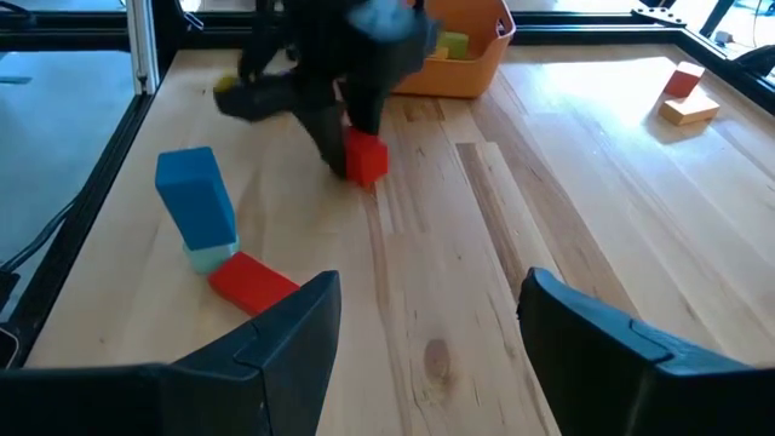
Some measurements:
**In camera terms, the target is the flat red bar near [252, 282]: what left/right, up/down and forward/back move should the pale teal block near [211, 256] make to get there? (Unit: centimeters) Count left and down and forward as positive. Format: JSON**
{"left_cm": -3.0, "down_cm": 1.8, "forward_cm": -0.5}

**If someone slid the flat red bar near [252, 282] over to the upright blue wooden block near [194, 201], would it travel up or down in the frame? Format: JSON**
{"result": "up"}

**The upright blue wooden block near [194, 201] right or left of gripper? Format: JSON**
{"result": "left"}

